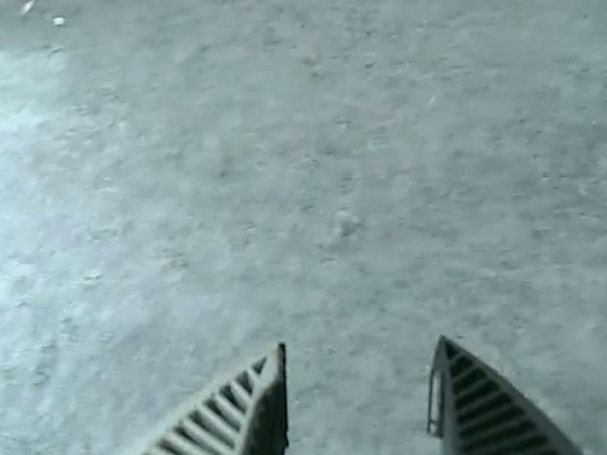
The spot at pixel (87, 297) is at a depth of 27.5 centimetres.
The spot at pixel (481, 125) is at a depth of 26.6 centimetres.
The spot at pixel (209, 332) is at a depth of 24.9 centimetres.
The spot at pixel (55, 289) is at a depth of 28.1 centimetres.
